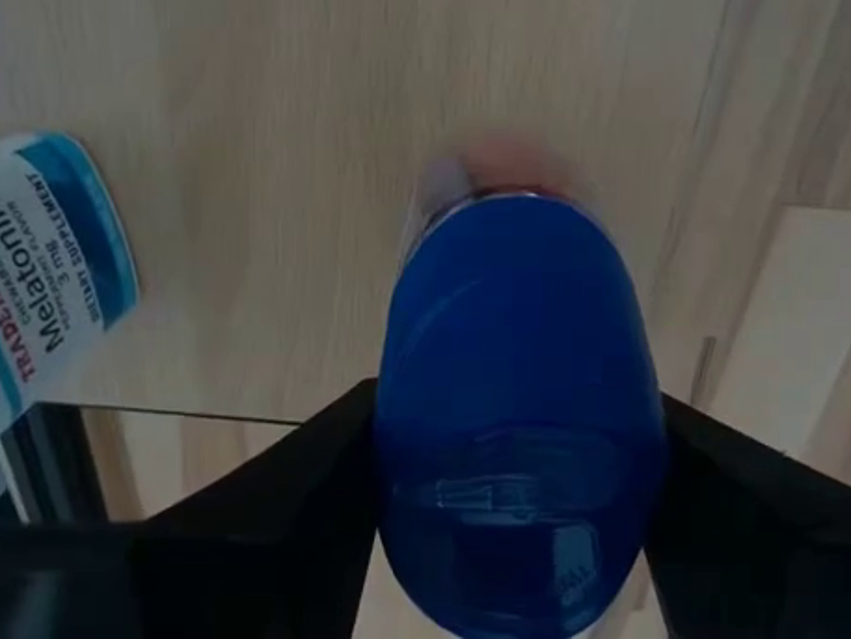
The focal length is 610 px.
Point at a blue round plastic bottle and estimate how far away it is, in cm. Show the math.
Pixel: (520, 433)
Endpoints: (375, 413), (661, 413)
Size in pixels = 661 − 375 = 286 px
True size ≈ 3.9 cm
Depth = focal length × true size ÷ size in pixels = 610 × 3.9 ÷ 286 = 8.3 cm
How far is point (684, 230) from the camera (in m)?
0.195
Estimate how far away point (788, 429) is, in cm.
23.3
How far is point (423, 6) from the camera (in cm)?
12.5
